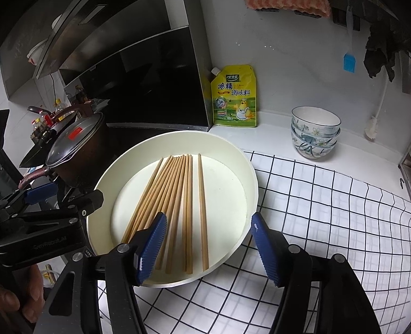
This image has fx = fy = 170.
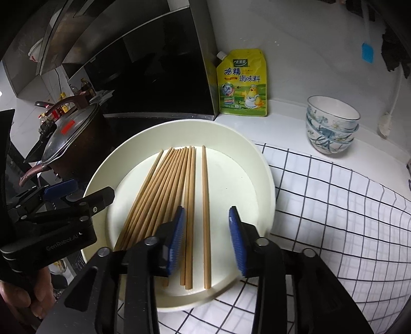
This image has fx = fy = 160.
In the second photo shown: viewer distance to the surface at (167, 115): 45.5 cm
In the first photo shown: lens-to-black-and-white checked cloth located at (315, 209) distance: 24.8 cm
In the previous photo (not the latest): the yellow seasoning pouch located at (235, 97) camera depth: 42.0 cm
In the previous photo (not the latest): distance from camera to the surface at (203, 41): 33.2 cm
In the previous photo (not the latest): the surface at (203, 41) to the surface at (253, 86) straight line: 17.9 cm
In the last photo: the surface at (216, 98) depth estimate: 37.7 cm
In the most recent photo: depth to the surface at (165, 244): 7.7 cm
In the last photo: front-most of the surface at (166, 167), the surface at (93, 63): The surface at (166, 167)
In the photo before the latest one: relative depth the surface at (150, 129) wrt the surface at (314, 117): 22.0 cm
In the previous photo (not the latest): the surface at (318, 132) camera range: 26.1 cm
